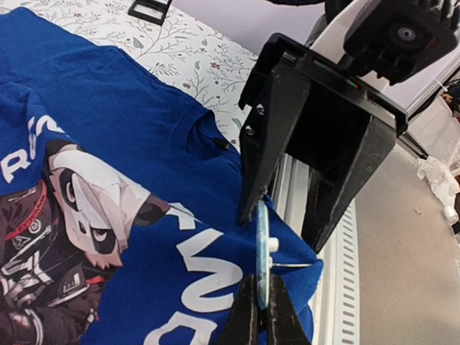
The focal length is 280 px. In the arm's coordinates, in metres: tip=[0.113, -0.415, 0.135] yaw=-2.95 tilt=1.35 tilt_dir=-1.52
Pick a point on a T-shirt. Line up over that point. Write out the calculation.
T-shirt: at (170, 295)
Going straight down, the gripper lands at: (168, 330)
Error right in the picture ≈ -0.022 m
Error up in the picture ≈ 0.004 m
Picture right, in the arm's axes = (cos(yaw), sin(yaw)) = (cos(-2.95), sin(-2.95)) = (-0.982, -0.190)
Picture up, in the arm's axes = (-sin(yaw), cos(yaw)) = (0.190, -0.982)
Move = error right × picture right + error up × picture up = -0.022 × (-0.982, -0.190) + 0.004 × (0.190, -0.982) = (0.022, 0.000) m
New position = tip + move = (0.113, -0.415) + (0.022, 0.000) = (0.135, -0.415) m
Distance to move = √(0.022² + 0.000²) = 0.022 m
Lined up before moving (within 0.02 m)? 0.022 ≥ 0.02, so no
